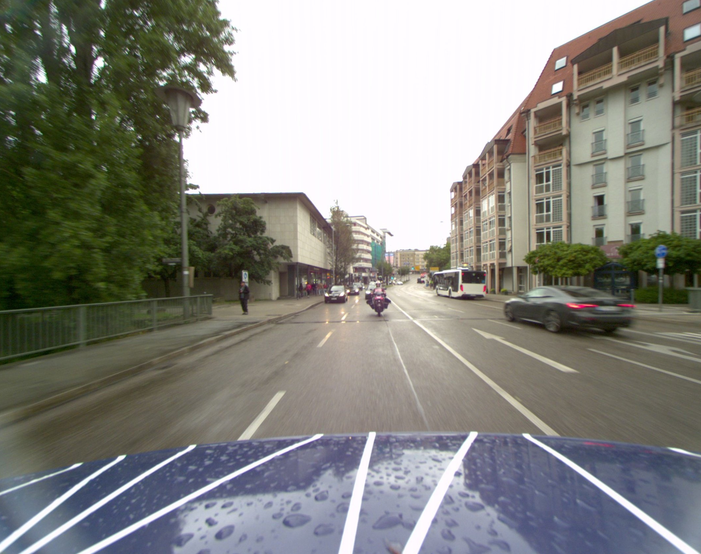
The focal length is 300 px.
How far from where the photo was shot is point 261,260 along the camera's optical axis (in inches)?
1110

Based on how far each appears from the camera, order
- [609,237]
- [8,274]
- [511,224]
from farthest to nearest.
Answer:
[511,224] > [609,237] > [8,274]

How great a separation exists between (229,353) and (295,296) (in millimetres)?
25306

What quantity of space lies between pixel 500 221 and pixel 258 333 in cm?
3455

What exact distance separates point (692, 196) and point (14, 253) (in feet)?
117

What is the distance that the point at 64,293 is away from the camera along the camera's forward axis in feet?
40.5

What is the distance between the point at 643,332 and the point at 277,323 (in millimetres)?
12221

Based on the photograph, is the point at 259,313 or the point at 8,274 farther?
the point at 259,313

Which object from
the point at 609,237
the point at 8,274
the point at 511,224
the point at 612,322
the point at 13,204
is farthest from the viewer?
the point at 511,224

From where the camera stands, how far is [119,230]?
11.2m

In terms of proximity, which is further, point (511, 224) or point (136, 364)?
point (511, 224)

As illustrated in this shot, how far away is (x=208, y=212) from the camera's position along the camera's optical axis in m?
28.4

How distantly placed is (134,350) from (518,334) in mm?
10418

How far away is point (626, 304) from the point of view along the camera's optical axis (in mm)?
6503

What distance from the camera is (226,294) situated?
28.4m

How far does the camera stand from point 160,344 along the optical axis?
8.46m

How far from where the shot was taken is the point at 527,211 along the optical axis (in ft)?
105

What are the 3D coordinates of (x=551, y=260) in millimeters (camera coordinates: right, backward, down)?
(15808, -22474, -1308)

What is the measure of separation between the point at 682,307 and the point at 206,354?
2443 centimetres

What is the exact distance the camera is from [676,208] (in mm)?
20038

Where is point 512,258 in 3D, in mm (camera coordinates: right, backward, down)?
(18324, -32598, -2135)

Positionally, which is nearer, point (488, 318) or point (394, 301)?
point (488, 318)

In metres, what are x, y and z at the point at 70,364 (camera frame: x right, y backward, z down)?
(-5.79, -6.66, 1.82)
